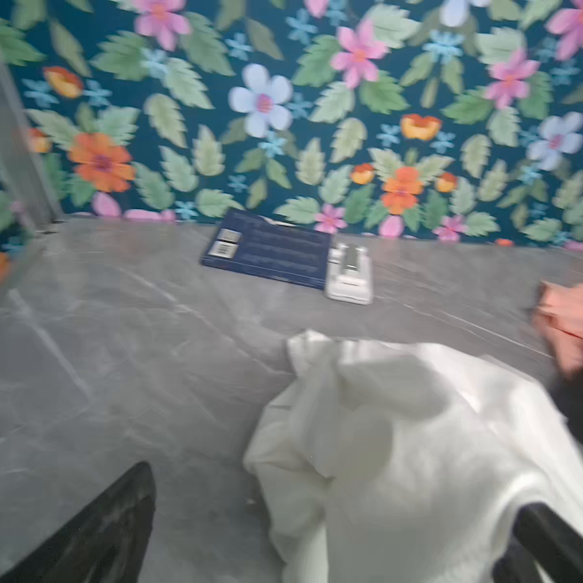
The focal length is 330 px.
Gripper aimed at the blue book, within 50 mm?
No
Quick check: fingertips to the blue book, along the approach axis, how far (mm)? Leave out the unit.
425
